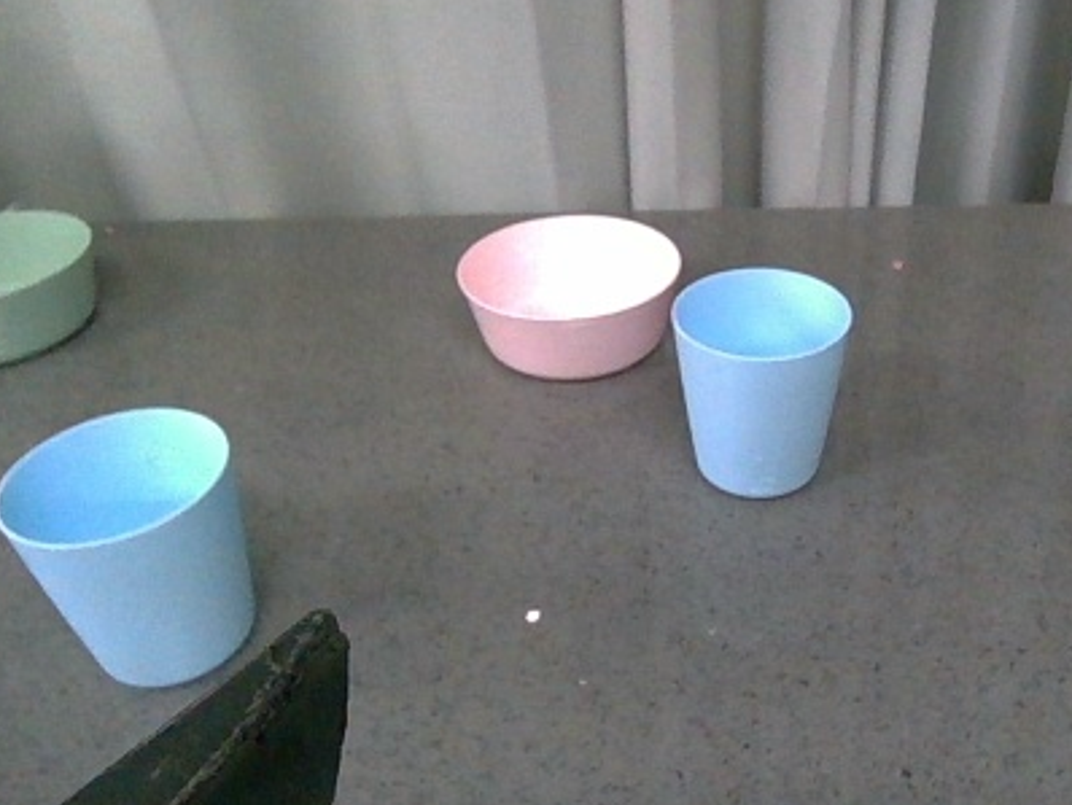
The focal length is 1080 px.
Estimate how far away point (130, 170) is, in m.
0.723
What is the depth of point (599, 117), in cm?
72.3
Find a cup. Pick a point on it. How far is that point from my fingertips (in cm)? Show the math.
Where the fingertips would meet: pixel (782, 635), depth ≈ 10.0 cm
Cup: pixel (149, 537), depth ≈ 35.2 cm
Forward = object depth - fingertip depth = 35.2 - 10.0 = 25.2 cm
Right of the fingertips ≈ -18.9 cm
Down from the fingertips ≈ 2.5 cm
Straight-line distance = sqrt(forward^2 + right^2 + down^2) = sqrt(25.2^2 + (-18.9)^2 + 2.5^2) = 31.6 cm
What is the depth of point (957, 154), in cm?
75.2
